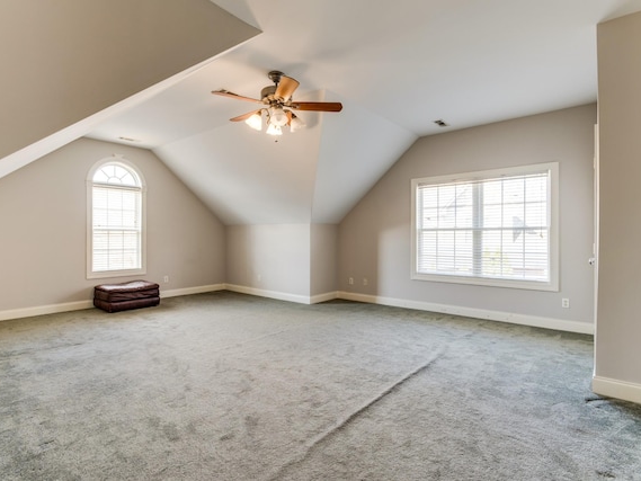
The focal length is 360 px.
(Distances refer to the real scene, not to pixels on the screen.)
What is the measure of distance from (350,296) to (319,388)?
3.85 meters

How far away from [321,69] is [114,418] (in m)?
3.39

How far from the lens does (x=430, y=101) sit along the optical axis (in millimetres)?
4359

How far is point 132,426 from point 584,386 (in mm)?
3366

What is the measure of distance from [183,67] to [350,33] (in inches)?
54.5

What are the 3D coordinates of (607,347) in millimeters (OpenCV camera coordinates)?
(2171, 810, 2779)

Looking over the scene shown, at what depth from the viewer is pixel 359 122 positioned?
472 centimetres

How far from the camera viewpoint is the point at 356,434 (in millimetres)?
2193

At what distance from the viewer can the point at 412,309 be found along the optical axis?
581cm

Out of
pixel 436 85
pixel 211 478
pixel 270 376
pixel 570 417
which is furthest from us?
pixel 436 85

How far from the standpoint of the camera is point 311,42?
303 centimetres

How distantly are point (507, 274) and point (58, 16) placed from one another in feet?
17.6

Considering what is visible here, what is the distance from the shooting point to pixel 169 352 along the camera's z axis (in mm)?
3648

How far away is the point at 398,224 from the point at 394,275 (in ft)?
2.80

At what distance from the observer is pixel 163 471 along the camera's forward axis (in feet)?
5.92

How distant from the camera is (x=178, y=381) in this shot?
293 centimetres

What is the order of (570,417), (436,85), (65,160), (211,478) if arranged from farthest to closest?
(65,160), (436,85), (570,417), (211,478)

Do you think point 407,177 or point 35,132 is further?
point 407,177

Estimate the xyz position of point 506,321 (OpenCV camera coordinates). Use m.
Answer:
(2.55, 1.12, 5.01)

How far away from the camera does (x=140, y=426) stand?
223cm

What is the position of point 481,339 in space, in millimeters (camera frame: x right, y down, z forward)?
(1857, 1144, 4196)

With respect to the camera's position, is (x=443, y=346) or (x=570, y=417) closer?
(x=570, y=417)

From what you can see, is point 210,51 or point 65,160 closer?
point 210,51
